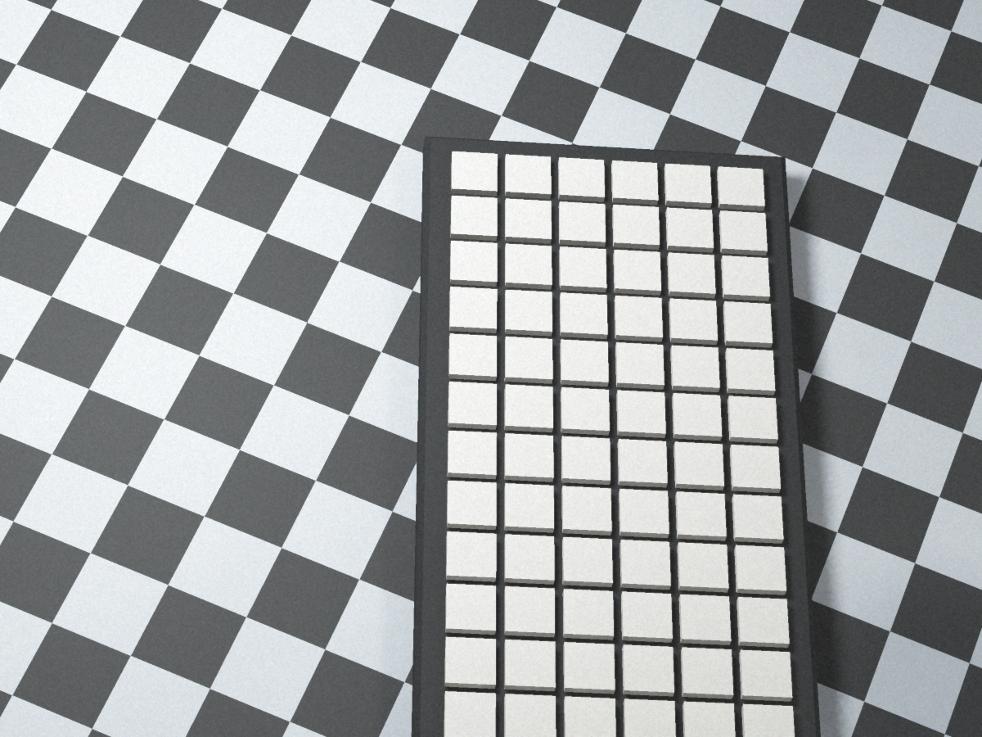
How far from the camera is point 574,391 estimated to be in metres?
0.97

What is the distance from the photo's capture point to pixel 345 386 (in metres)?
0.98

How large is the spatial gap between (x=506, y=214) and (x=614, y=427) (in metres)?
0.09

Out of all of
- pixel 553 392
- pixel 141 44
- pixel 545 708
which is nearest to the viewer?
pixel 545 708

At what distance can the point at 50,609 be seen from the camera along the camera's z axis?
0.92m

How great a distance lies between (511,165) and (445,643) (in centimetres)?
18.8

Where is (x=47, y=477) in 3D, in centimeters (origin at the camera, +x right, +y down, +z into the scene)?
(-14.7, 3.6, 94.9)

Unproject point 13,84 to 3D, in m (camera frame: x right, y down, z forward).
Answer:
(-0.172, -0.102, 1.031)

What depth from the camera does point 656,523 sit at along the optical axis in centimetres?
94.2

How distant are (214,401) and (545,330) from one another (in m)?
0.12

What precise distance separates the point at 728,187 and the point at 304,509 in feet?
0.64

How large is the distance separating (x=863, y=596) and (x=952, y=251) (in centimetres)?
14.7

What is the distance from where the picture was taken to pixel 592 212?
1005mm

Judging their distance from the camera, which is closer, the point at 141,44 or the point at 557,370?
the point at 557,370

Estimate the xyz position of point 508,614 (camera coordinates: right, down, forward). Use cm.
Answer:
(0.6, 7.9, 92.0)

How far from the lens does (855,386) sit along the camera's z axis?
3.272 feet

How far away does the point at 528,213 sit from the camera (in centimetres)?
100.2

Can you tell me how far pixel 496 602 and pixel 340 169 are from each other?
7.32 inches

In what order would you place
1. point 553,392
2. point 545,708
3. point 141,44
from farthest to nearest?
point 141,44 > point 553,392 > point 545,708

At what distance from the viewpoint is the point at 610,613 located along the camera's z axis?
36.35 inches

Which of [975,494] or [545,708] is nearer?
[545,708]

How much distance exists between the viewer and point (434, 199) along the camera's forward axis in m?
1.00
